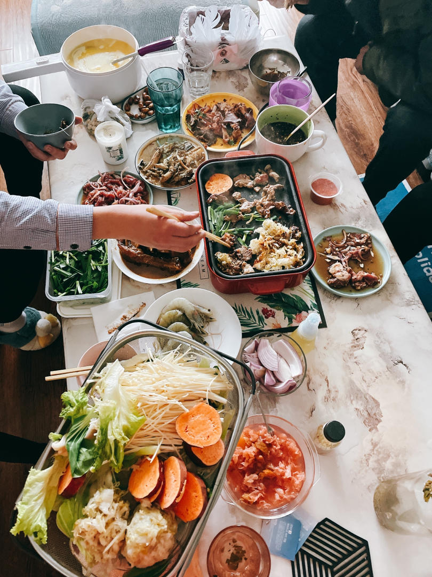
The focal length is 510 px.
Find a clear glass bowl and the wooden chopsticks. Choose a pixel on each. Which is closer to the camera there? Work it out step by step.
Clear glass bowl: at (309, 469), depth ≈ 90.6 cm
Wooden chopsticks: at (175, 218), depth ≈ 103.1 cm
Compare the depths: 90.6 < 103.1
Closer to the camera: clear glass bowl
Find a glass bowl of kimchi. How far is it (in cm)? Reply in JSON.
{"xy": [271, 468], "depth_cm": 89.8}
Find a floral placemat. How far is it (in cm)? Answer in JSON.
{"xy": [253, 304], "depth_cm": 112.1}
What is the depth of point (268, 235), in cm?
111.3
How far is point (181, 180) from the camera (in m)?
1.26
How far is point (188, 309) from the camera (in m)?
1.03
